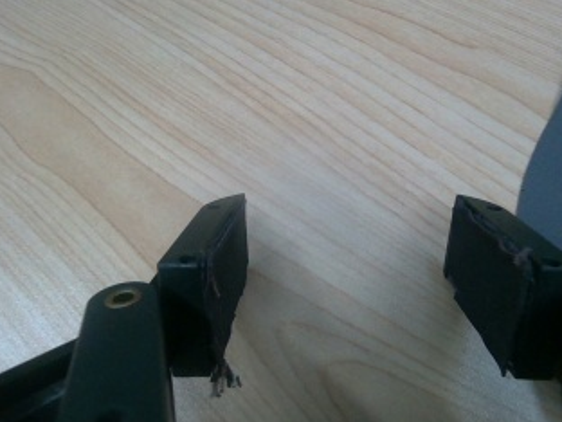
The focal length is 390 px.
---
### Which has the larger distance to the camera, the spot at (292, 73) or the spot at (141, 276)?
spot at (292, 73)

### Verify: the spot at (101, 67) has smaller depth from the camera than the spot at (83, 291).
no

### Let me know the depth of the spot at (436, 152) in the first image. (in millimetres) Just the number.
126

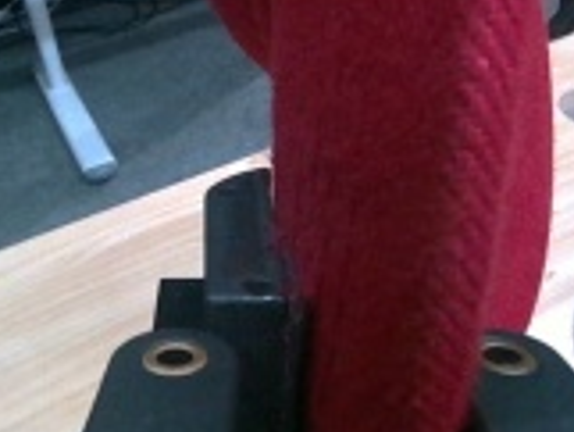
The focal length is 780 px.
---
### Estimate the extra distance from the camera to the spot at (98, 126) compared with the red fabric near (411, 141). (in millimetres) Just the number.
1586

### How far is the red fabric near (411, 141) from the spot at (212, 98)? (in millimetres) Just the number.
1675

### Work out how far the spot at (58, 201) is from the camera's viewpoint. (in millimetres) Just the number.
1463

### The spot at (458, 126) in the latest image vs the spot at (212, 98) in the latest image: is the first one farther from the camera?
no

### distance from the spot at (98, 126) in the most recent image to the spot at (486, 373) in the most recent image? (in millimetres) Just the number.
1646

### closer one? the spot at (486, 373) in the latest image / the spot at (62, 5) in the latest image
spot at (486, 373) in the latest image

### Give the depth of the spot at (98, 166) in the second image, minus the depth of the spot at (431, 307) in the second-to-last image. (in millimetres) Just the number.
1383

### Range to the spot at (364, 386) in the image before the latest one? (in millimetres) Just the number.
94

